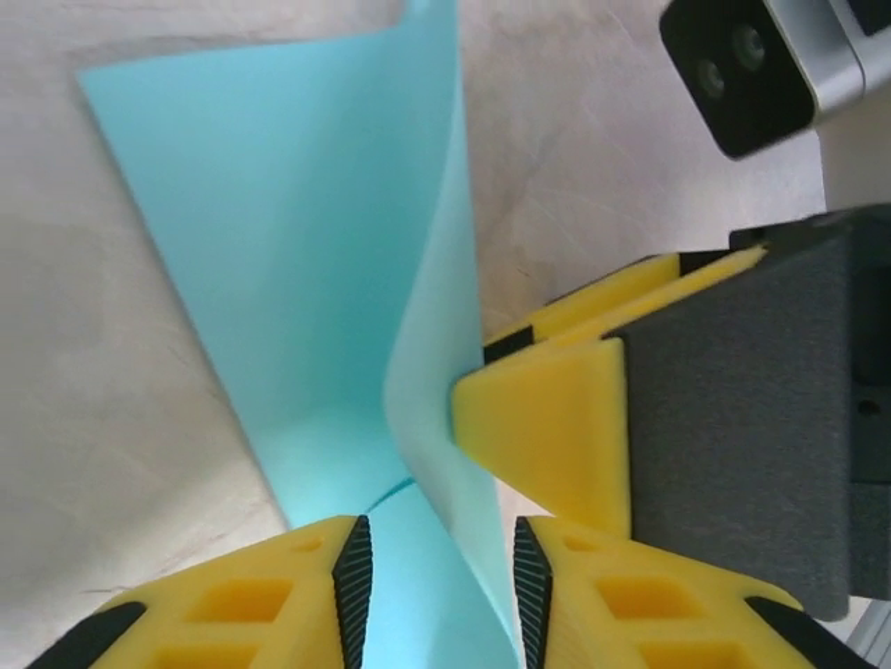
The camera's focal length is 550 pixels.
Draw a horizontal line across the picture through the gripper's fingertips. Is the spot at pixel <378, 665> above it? no
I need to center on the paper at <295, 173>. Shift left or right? left
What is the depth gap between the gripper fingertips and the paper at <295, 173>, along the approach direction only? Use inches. approximately 1.9 in
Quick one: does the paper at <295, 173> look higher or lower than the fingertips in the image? higher
